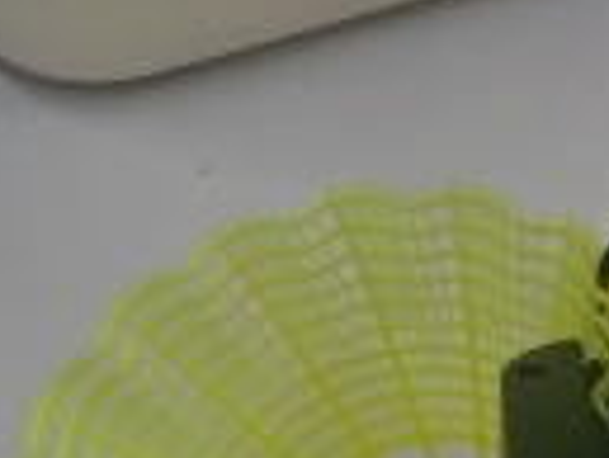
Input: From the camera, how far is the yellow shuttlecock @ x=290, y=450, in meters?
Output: Estimated at 0.174 m.
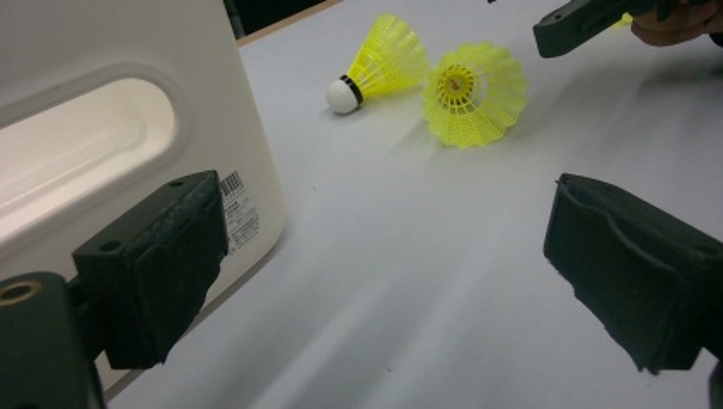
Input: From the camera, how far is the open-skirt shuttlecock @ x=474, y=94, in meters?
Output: Estimated at 0.242 m.
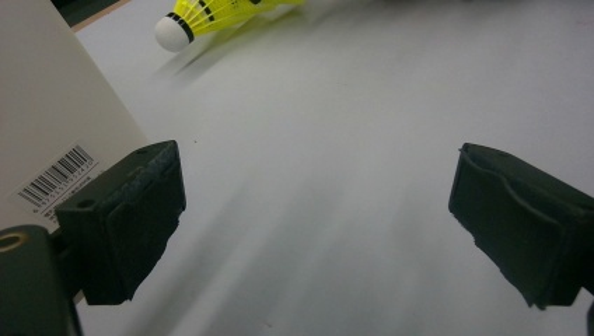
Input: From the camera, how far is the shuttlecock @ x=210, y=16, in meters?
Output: Estimated at 0.253 m.
